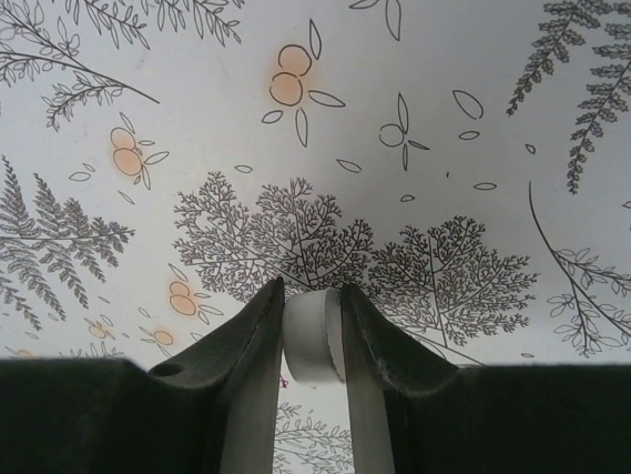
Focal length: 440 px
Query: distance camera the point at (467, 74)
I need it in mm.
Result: About 107mm
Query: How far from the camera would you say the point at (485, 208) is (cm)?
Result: About 12.4cm
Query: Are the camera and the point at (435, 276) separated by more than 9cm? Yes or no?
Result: Yes
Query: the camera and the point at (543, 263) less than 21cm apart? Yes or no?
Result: Yes
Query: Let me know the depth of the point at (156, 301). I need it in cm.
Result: About 17.5cm
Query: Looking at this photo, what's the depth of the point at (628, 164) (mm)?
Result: About 109mm
